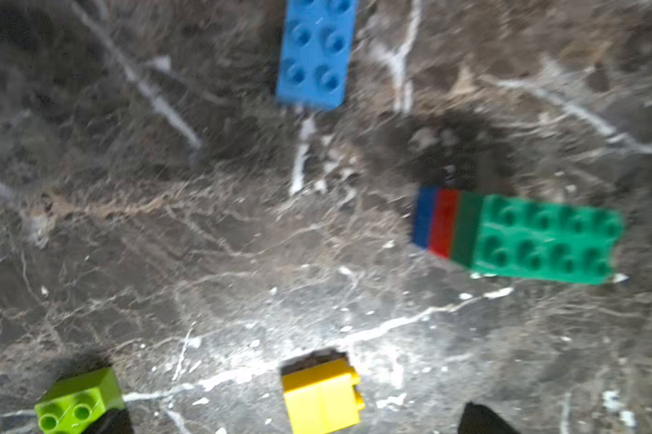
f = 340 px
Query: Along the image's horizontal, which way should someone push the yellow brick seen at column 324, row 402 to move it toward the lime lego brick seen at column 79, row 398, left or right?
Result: Left
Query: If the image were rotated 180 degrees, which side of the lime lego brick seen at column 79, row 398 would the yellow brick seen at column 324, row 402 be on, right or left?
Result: Left
